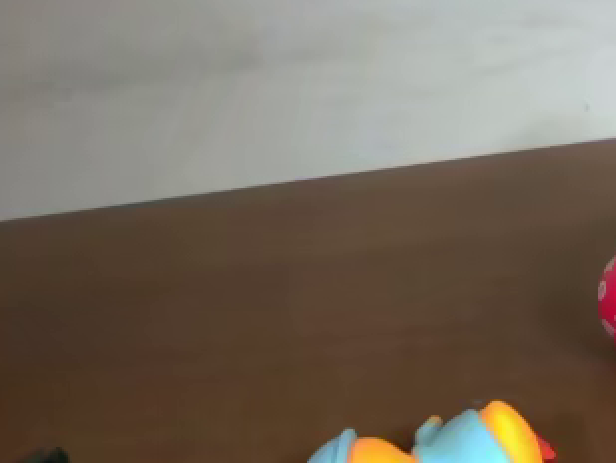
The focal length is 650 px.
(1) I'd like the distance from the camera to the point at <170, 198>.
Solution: 68.3 cm
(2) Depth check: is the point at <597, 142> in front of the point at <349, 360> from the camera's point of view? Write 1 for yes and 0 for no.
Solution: 0
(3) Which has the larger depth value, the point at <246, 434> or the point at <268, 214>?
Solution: the point at <268, 214>
